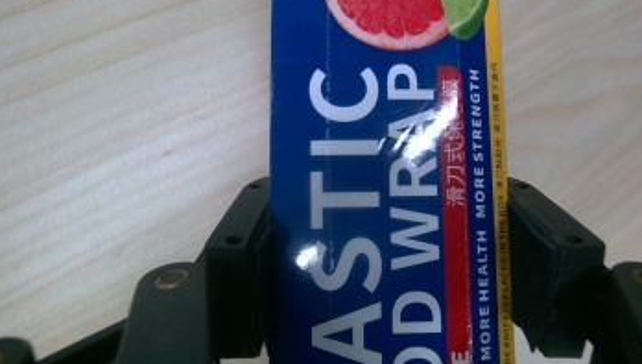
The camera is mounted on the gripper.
### Which one is closer to the lens, the spot at <159, 161> or the spot at <482, 119>, in this image?
spot at <482, 119>

### The spot at <428, 331> and the spot at <532, 13>: which one is nearer to the camera?
spot at <428, 331>

### does the spot at <146, 303> exceed 5 cm in distance from the camera
yes

